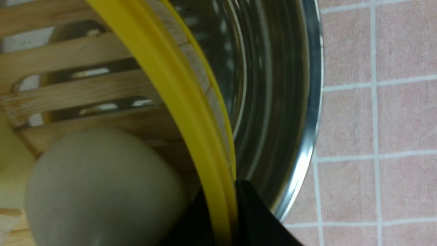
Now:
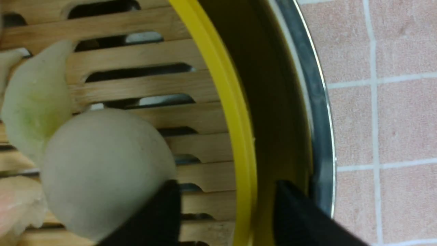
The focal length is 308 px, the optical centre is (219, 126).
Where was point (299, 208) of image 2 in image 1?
on the gripper
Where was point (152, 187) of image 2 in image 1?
moved
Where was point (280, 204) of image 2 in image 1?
on the gripper
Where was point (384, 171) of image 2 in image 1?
[378, 90]
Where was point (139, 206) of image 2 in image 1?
on the gripper
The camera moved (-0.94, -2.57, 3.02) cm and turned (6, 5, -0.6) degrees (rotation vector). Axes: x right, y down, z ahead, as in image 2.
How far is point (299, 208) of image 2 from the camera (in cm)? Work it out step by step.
Match in image 1: it moves with the camera, so can't triangulate
Depth by eye ~ 9.2 cm
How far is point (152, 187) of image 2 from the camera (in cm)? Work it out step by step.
Match in image 1: it moved, so can't triangulate
Depth by eye ~ 10.1 cm
